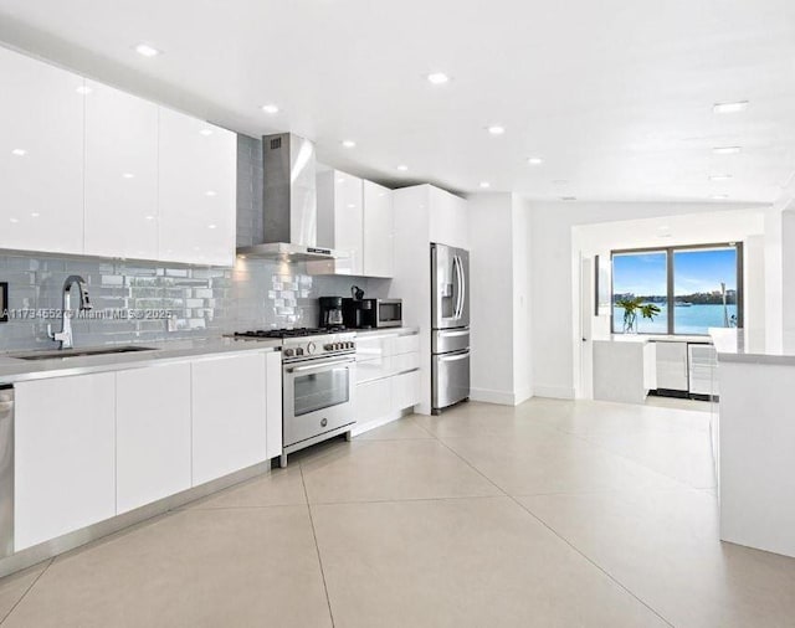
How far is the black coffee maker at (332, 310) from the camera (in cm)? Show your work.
Opposite edges: (330, 296), (330, 328)
True span: about 30.9 cm
Apparent span = 328 - 296 = 32 px
Focal length: about 510 px
Distance = focal length * true span / apparent span = 510 * 30.9 / 32 = 492.5 cm
